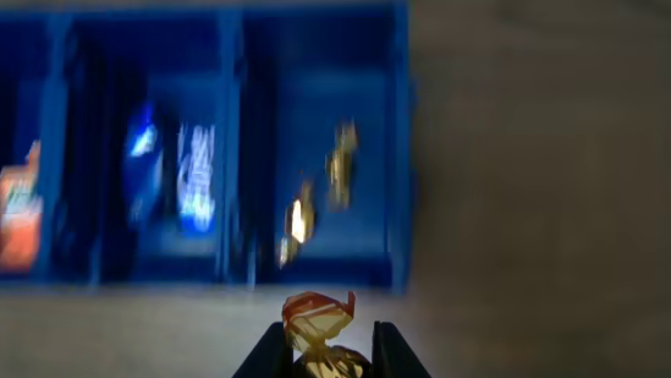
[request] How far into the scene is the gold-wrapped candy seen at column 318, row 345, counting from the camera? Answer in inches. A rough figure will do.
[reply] 3
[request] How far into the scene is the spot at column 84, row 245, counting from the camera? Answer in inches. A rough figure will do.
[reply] 10
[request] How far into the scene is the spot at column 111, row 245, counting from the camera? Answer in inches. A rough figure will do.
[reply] 10
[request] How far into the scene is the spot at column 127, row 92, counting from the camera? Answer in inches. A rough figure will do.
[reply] 11
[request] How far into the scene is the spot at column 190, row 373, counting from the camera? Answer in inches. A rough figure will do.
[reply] 11
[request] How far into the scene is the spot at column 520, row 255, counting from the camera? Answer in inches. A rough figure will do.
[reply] 11
